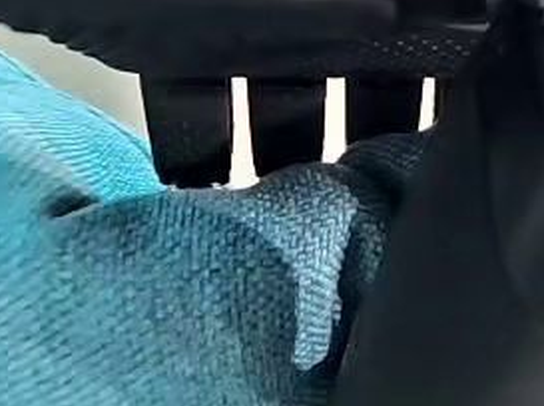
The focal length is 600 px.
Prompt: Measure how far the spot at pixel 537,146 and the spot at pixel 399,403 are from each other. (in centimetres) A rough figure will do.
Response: 5cm

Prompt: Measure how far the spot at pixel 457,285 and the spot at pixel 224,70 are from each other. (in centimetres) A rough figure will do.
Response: 5cm

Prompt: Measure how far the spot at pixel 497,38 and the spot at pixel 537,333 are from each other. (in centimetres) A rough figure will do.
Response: 4cm

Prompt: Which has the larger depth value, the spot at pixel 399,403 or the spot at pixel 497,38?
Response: the spot at pixel 399,403

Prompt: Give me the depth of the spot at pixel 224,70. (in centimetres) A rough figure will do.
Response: 9cm

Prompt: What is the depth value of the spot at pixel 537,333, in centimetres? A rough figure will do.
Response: 8cm

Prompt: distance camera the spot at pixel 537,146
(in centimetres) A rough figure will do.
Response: 7cm

